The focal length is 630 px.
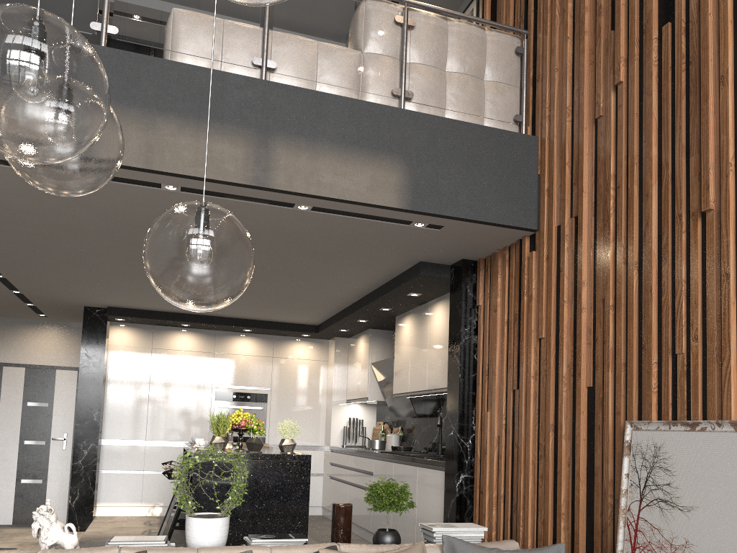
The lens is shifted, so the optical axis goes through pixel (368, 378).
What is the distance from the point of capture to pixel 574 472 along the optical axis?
3456 mm

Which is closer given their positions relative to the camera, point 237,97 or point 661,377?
point 661,377

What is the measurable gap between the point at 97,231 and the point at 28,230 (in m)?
0.49

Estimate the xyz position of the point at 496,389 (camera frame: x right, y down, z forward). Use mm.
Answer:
(873, 68, 4278)

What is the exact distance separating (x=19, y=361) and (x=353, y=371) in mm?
4356

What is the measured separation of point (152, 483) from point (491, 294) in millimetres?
5027

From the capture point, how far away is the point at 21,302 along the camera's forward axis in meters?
7.10

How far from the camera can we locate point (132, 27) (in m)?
3.32

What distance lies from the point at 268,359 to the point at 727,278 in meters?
6.19

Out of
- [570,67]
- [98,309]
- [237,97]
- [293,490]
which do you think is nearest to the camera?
[237,97]

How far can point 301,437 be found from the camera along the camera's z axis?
8178mm

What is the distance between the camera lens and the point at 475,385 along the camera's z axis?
460 cm

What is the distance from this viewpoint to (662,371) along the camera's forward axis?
2.87m

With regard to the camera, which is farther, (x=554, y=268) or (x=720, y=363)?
(x=554, y=268)

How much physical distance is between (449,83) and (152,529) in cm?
516

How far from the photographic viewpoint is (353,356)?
7.91m

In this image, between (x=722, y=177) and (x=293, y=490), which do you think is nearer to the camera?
(x=722, y=177)

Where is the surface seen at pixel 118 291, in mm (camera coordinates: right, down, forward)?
(-2502, -871, 6302)

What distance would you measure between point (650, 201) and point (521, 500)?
1.88 metres

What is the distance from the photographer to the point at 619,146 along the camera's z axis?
3.24 metres

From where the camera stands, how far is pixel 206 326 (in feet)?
25.1

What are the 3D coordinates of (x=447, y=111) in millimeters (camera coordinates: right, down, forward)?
(490, -1665, 3918)

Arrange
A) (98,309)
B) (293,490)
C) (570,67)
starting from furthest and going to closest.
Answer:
(98,309) > (293,490) > (570,67)
